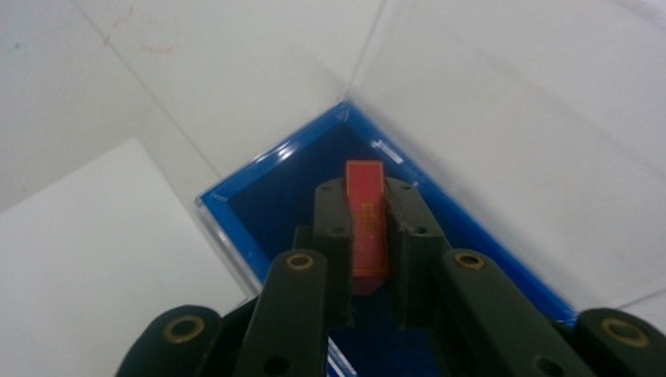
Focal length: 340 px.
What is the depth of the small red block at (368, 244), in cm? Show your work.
Actual size ≈ 3.9 cm
Opposite edges: (363, 161), (371, 291)
Size in the image = √((371 - 363)² + (291 - 161)²) = 130 px
Distance from the camera = focal length × actual size / size in the image = 340 × 3.9 / 130 = 10.2 cm
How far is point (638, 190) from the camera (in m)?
0.165
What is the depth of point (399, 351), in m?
0.120
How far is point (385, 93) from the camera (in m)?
0.191
